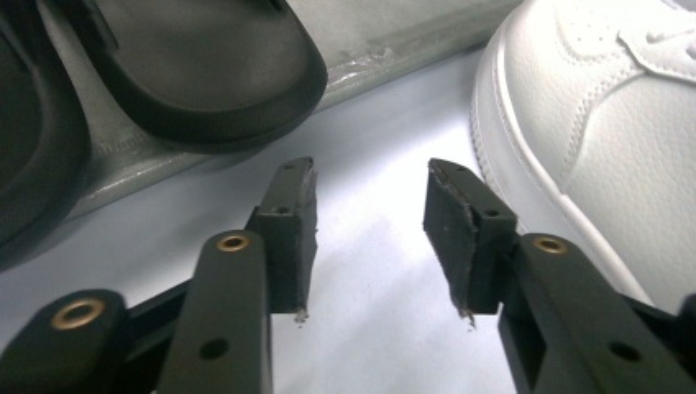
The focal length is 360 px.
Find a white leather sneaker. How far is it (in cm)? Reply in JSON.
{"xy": [583, 107], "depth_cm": 12.6}
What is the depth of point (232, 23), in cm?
16.1
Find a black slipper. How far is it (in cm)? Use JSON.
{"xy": [209, 64], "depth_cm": 14.2}
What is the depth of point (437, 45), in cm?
21.6
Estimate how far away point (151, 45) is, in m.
0.148
